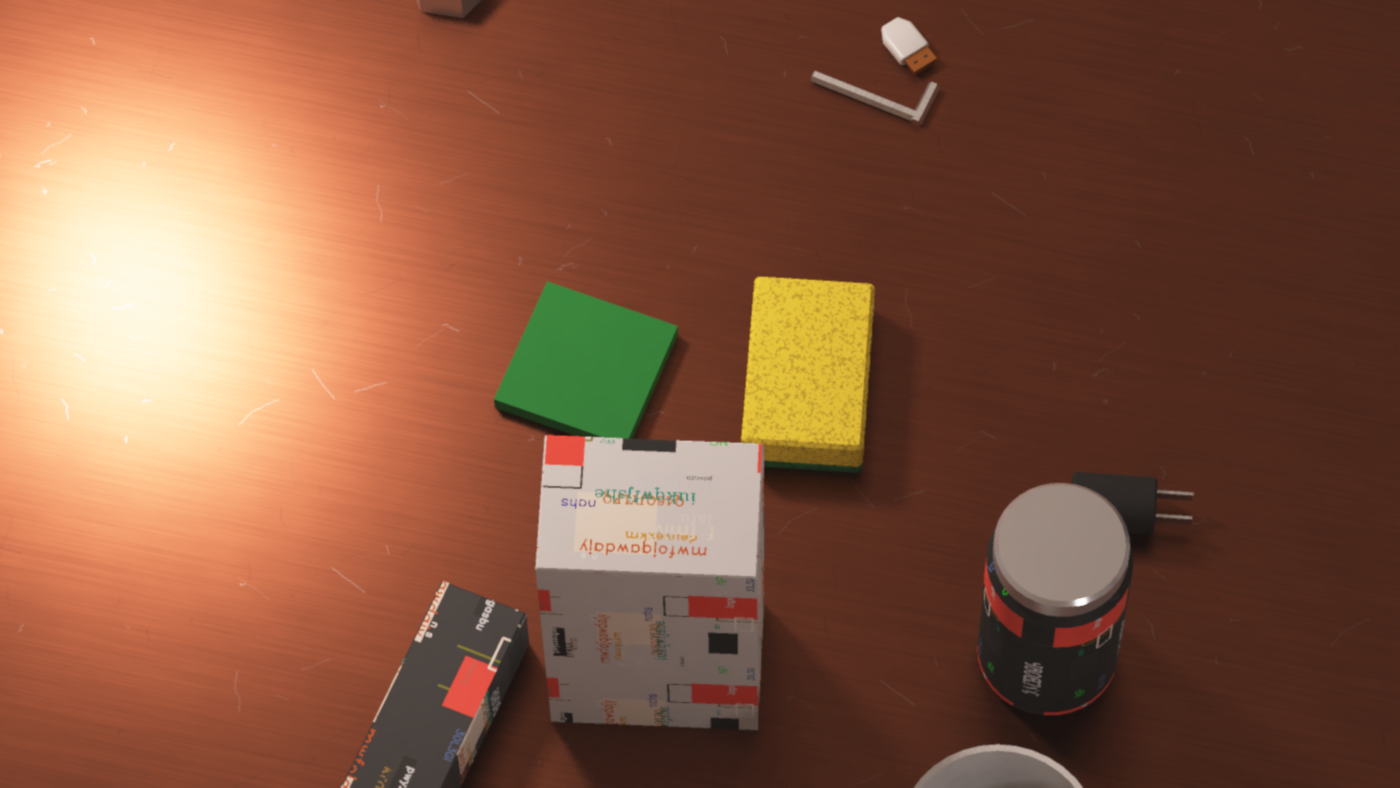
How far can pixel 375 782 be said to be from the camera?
2278mm

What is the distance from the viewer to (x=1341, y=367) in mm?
2408

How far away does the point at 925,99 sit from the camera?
8.106ft

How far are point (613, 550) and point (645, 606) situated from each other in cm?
4.1

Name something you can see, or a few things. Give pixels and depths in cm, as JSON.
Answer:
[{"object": "plug", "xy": [907, 45], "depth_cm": 248.2}, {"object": "hex key", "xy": [880, 101], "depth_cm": 247.1}]

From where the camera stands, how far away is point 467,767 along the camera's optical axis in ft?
7.595

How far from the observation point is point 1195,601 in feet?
7.724

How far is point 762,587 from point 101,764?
32.6cm

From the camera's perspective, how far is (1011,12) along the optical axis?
2.499 m

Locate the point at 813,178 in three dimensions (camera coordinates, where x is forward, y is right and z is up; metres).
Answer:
(2.458, 0.057, 0.108)

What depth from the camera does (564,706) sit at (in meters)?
2.312

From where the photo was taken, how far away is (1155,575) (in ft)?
7.744

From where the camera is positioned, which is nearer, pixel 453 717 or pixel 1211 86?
pixel 453 717

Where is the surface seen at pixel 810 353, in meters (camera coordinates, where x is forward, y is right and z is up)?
(2.384, 0.054, 0.020)

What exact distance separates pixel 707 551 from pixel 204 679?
0.302 metres

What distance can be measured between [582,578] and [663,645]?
8.0 centimetres

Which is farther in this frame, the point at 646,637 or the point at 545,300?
the point at 545,300
